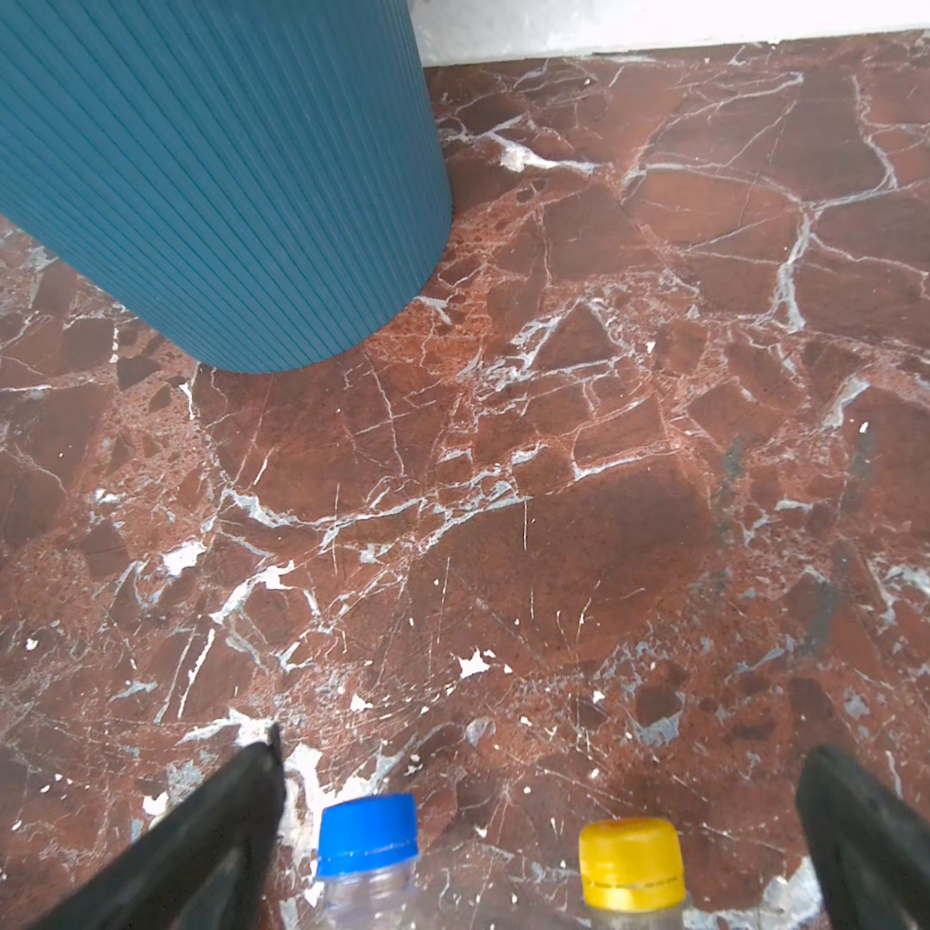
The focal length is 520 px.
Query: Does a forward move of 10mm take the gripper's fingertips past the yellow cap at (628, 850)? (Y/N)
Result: N
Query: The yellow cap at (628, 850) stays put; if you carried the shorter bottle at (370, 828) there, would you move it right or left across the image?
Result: right
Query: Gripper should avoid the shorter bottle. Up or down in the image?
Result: up
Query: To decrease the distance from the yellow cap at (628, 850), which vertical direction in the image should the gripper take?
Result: down
